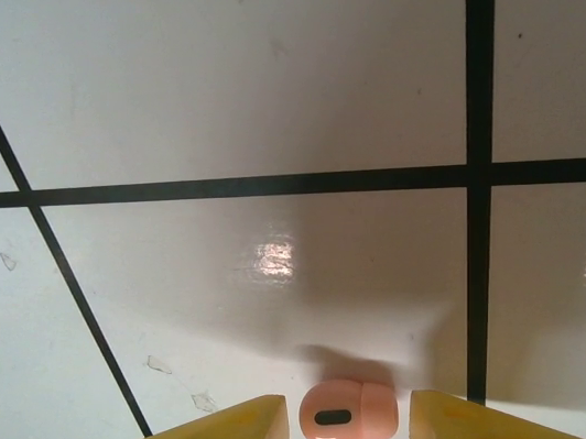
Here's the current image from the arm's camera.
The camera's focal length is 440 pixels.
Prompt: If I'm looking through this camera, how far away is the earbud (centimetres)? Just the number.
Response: 9.8

